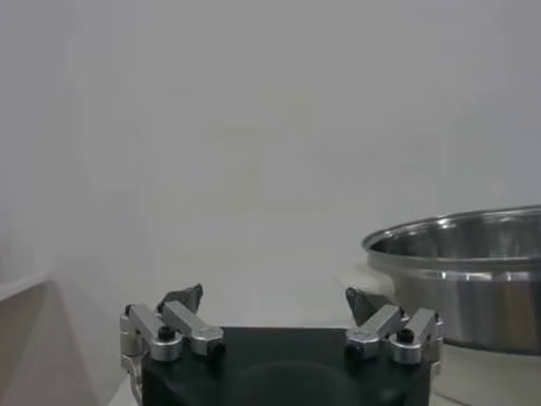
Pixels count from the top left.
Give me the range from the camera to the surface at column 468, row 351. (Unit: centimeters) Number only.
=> 30.4
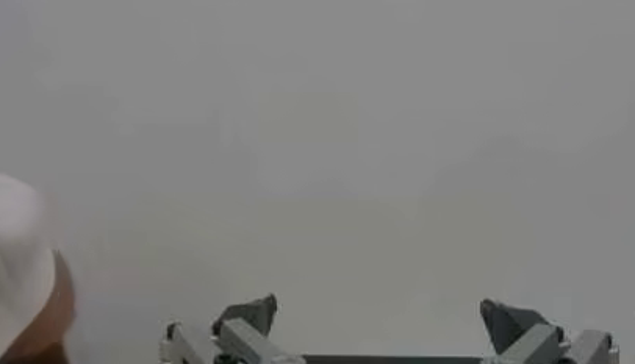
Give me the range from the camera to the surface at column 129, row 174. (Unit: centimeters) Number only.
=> 75.4
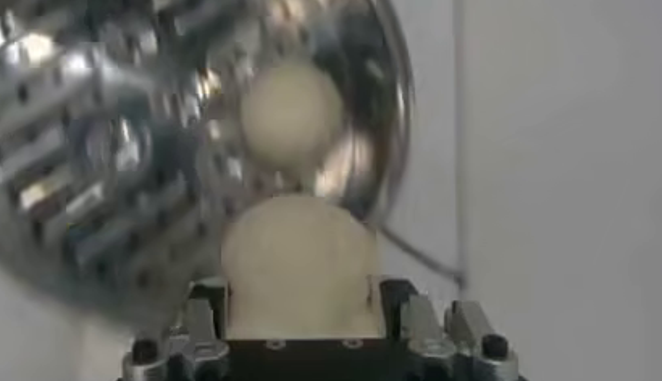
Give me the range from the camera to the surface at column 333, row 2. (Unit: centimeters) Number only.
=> 37.4
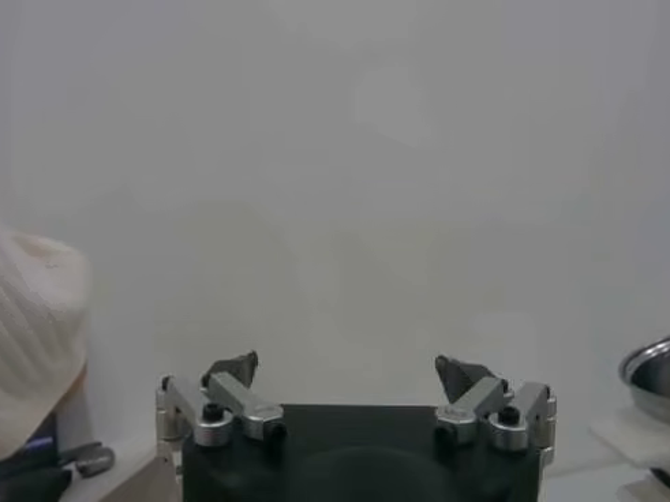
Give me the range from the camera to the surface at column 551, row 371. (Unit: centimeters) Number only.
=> 66.6
